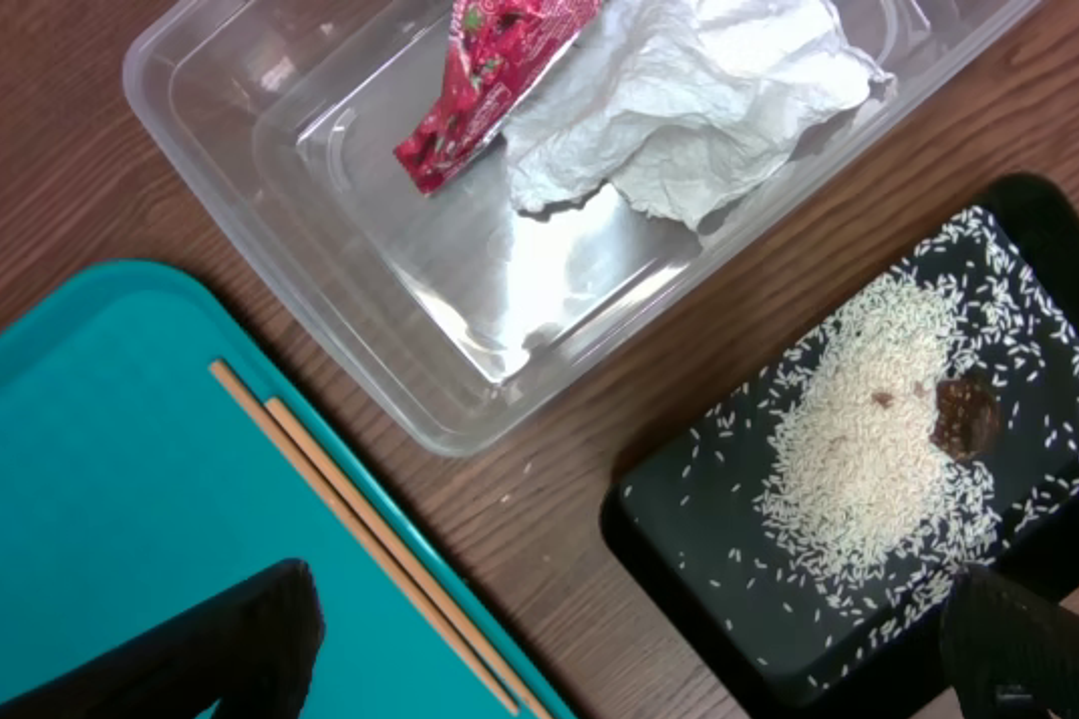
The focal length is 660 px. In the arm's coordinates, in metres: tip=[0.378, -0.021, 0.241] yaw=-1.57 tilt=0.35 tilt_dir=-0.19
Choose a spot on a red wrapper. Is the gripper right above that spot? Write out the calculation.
Red wrapper: pixel (510, 33)
Where the gripper would land: (597, 385)
Offset right in the image: about -0.040 m
Offset up in the image: about 0.161 m
Image right, in the arm's axes = (cos(yaw), sin(yaw)) = (cos(-1.57), sin(-1.57)) = (0.001, -1.000)
Image up, in the arm's axes = (-sin(yaw), cos(yaw)) = (1.000, 0.001)
Move = offset right * image right + offset up * image up = -0.040 * (0.001, -1.000) + 0.161 * (1.000, 0.001) = (0.161, 0.040) m
Goal = tip + move = (0.378, -0.021) + (0.161, 0.040) = (0.539, 0.019) m
Length of the move = sqrt(0.161^2 + 0.040^2) = 0.166 m
Lined up (within 0.02 m)? 0.166 >= 0.02, so no
